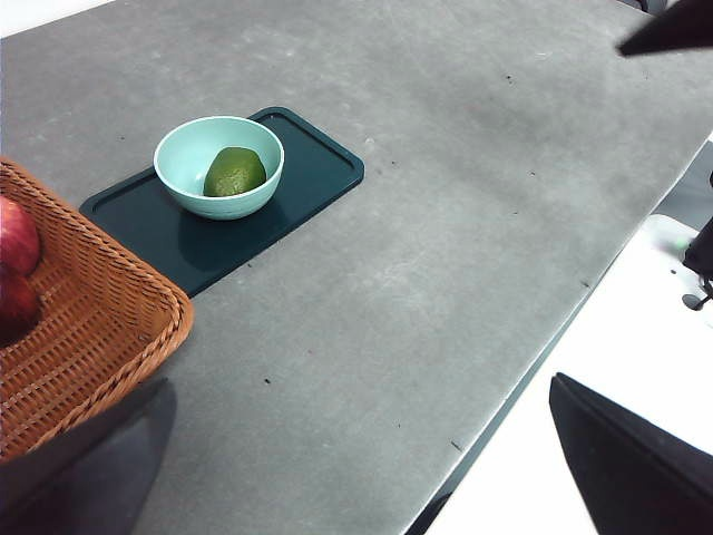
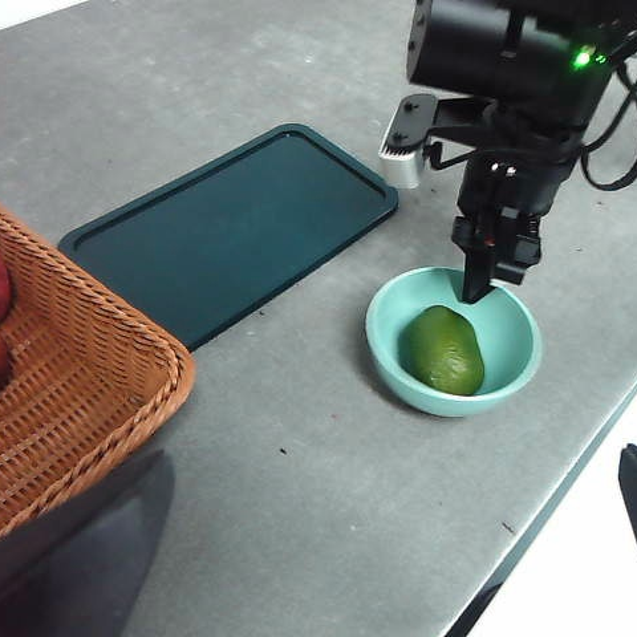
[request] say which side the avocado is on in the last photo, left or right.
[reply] right
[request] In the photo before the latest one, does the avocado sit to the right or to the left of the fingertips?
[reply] left
